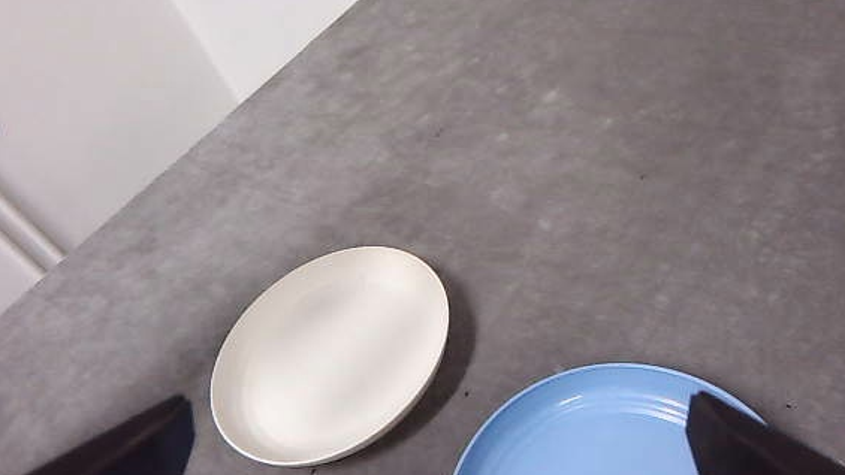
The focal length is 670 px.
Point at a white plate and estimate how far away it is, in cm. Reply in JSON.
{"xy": [326, 360], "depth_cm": 54.2}
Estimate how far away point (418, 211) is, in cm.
63.7
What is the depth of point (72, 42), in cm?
128.7
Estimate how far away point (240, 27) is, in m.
1.339
